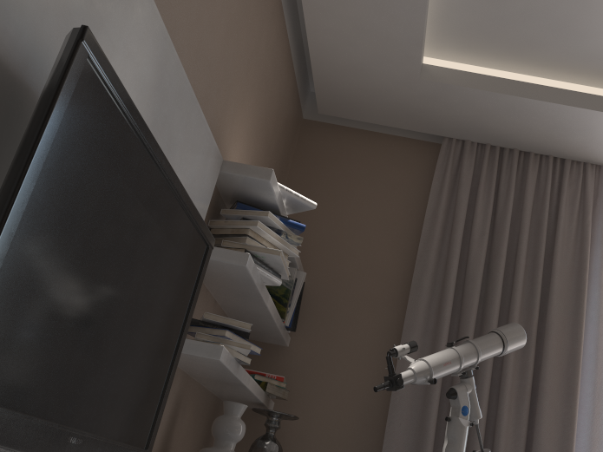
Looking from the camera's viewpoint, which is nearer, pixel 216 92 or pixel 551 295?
pixel 216 92

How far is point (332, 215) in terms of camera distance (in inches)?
163

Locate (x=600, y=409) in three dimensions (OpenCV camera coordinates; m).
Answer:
(1.42, 0.89, 3.52)

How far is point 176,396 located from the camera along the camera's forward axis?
3.00 metres

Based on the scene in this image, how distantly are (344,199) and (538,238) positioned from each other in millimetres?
1065

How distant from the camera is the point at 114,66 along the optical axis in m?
1.84

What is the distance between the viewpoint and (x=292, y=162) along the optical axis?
428 cm

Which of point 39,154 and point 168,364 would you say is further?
point 168,364

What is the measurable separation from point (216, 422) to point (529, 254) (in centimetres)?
184

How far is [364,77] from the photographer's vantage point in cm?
379

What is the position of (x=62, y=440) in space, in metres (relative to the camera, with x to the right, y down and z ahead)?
(-0.47, 0.42, 1.62)

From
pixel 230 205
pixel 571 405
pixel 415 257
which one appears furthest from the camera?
pixel 415 257

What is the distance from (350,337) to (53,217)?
2.65 m

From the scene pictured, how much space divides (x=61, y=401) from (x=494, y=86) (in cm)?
267

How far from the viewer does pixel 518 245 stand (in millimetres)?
3848

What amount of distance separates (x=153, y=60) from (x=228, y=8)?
2.42 feet

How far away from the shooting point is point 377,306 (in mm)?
3943

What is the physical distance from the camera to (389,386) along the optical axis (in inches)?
112

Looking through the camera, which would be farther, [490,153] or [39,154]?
[490,153]

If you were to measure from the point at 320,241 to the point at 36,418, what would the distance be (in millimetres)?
2690

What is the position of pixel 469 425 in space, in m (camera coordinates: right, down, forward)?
(0.67, 0.79, 3.00)

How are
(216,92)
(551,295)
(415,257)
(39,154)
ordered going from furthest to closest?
(415,257) → (551,295) → (216,92) → (39,154)

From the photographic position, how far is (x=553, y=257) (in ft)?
12.5
